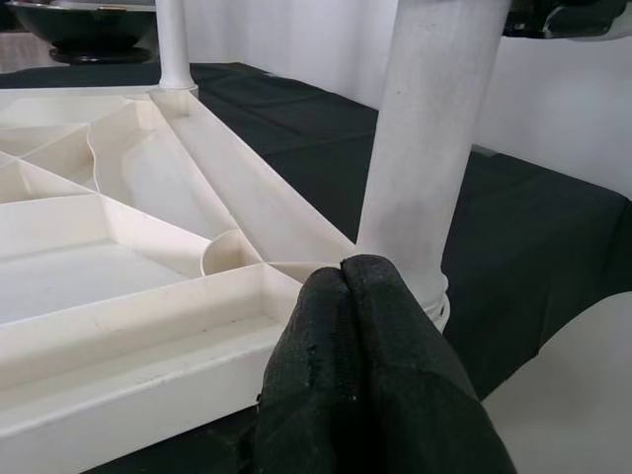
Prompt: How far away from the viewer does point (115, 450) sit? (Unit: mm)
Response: 137 millimetres from the camera.

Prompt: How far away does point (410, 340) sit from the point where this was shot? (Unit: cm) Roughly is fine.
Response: The camera is 6 centimetres from point (410, 340).

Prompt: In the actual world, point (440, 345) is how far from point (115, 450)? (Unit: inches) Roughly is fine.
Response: Best guess: 5 inches.

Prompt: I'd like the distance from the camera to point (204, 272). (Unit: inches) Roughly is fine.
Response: About 7 inches from the camera.

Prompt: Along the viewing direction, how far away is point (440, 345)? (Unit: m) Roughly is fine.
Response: That's 0.07 metres.

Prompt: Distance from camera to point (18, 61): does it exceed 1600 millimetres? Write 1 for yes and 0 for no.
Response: 0

